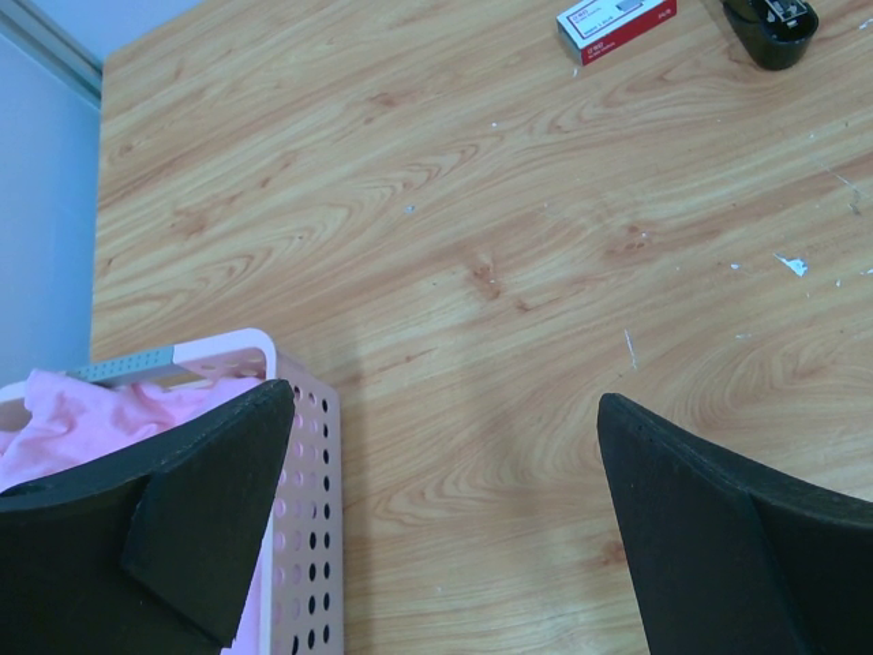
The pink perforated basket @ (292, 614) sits 16 centimetres from the gripper's fingertips.
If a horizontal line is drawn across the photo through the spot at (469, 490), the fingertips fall above it.
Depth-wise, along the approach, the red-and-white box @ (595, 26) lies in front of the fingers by 30 centimetres.
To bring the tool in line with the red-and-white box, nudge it right.
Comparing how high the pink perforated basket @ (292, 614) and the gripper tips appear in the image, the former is lower.
